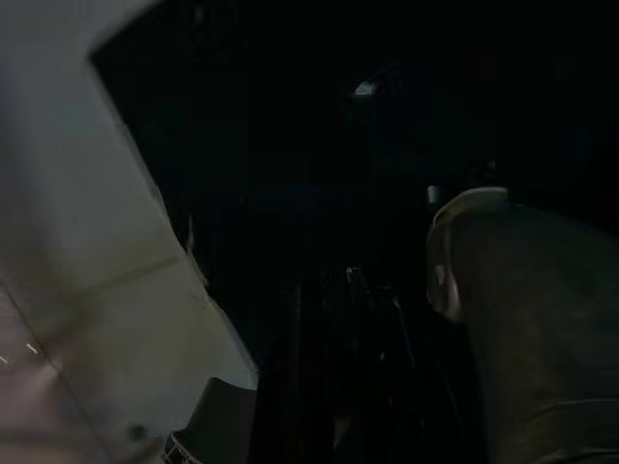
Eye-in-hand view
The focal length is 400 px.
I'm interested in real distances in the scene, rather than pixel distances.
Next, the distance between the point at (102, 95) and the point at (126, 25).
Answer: ~10.2 cm
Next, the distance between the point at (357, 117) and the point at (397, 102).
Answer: ~4.7 cm
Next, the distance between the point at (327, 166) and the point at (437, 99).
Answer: ~14.6 cm
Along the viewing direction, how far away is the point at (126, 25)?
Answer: ~51.6 cm
